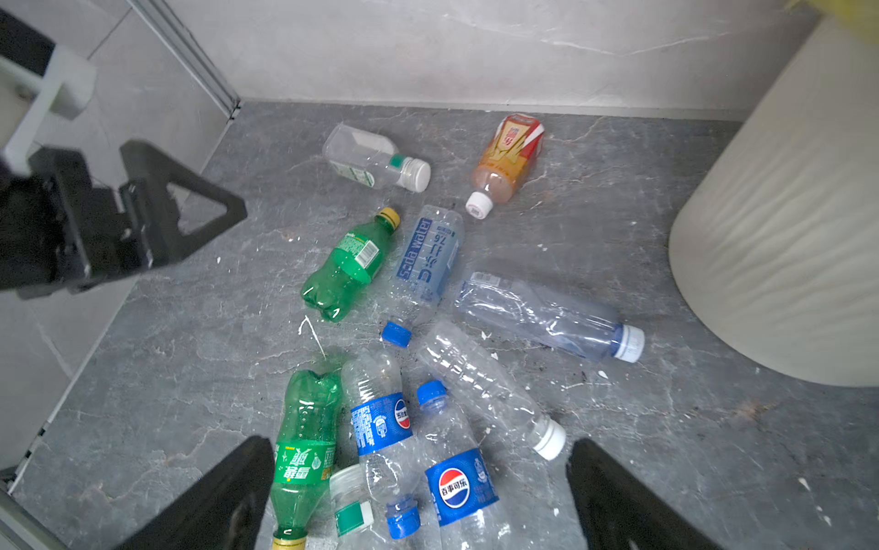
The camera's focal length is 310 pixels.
From the camera's view, which of the two is not the leftmost: the green Sprite bottle at (304, 442) or the Pepsi bottle at (459, 485)?
The Pepsi bottle
Would a gripper moving from the Pepsi bottle at (459, 485) to the green Sprite bottle at (304, 442) need to go leftward in the frame?
Yes
